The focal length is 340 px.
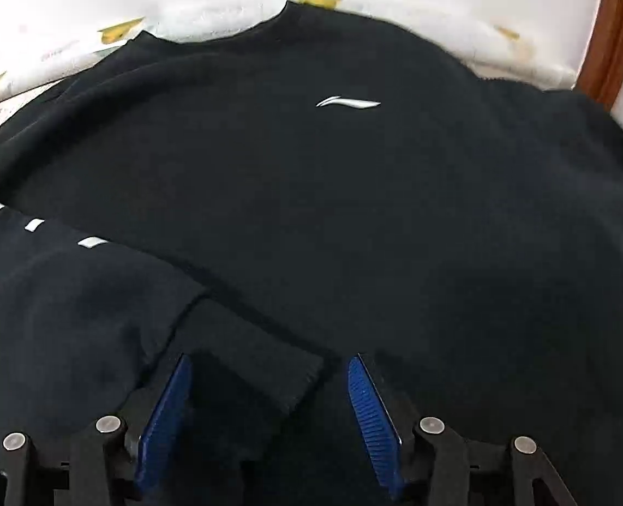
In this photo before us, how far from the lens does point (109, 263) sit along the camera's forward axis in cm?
12.0

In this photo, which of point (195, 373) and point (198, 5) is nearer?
point (195, 373)

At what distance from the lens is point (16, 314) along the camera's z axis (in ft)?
0.348

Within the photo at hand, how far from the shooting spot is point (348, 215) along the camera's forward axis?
0.138 meters

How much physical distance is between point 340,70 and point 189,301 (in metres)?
0.194

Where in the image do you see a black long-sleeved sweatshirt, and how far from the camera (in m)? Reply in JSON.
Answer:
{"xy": [318, 186], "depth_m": 0.147}

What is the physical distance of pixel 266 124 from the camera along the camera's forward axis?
6.73 inches

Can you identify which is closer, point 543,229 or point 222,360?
point 222,360

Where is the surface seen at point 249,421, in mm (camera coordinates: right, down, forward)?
(-19, 55, 100)

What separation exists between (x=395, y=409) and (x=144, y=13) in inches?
16.87

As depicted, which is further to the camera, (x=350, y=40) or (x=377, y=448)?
(x=350, y=40)

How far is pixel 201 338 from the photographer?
0.110 metres

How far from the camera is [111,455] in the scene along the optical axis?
0.182 feet

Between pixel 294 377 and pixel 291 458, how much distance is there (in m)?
0.029

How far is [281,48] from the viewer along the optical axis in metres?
0.239

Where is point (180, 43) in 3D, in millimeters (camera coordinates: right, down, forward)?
(-108, -188, 239)

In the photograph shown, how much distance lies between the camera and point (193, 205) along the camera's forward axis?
0.140 meters

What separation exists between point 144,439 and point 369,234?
106 millimetres
